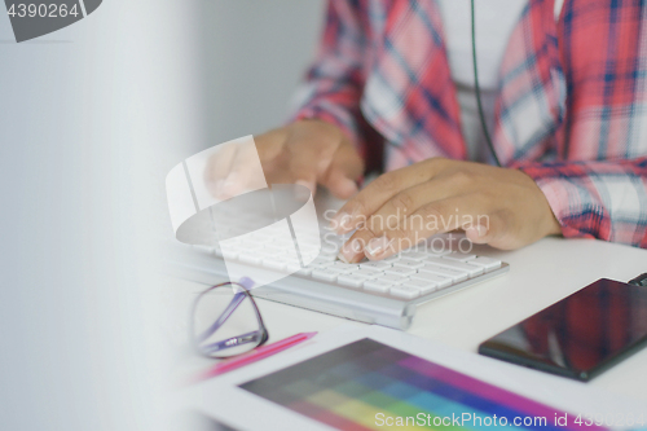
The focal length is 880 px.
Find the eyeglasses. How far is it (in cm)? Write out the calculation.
Pixel: (227, 321)
Opposite edges: (207, 356), (249, 278)
Size in the image = √((249 - 207)² + (356 - 278)²) = 89 px
Real size ≈ 5.9 cm
Distance from the camera = focal length × real size / size in the image = 880 × 5.9 / 89 = 58.3 cm
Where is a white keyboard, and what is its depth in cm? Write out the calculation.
Pixel: (324, 267)
Opposite edges: (168, 249), (507, 269)
Size in the image = √((507 - 168)² + (269 - 249)²) = 340 px
Real size ≈ 25.2 cm
Distance from the camera = focal length × real size / size in the image = 880 × 25.2 / 340 = 65.2 cm
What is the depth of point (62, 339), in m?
0.40
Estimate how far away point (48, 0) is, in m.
0.40
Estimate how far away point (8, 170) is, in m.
0.39
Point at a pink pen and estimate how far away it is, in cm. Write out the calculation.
Pixel: (252, 356)
Opposite edges: (190, 381), (316, 333)
Size in the image = √((316 - 190)² + (381 - 333)²) = 135 px
Real size ≈ 8.2 cm
Distance from the camera = focal length × real size / size in the image = 880 × 8.2 / 135 = 53.5 cm
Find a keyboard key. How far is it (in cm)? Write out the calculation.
Pixel: (457, 265)
Opposite edges: (427, 258), (482, 272)
Size in the image = √((482 - 427)² + (272 - 258)²) = 57 px
Real size ≈ 4.2 cm
Distance from the camera = focal length × real size / size in the image = 880 × 4.2 / 57 = 64.8 cm
